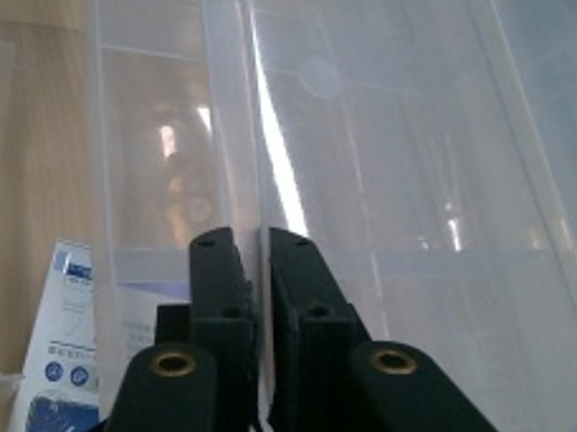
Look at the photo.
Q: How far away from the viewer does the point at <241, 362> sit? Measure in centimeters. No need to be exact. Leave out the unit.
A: 8
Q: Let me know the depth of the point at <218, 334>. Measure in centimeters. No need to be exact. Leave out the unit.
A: 8
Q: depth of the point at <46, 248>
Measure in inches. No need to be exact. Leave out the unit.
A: 10
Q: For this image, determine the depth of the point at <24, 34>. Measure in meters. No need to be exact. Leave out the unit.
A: 0.30
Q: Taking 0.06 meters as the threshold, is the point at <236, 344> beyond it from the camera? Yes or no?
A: Yes
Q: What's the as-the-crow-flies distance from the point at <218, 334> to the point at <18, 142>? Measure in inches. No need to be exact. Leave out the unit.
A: 10
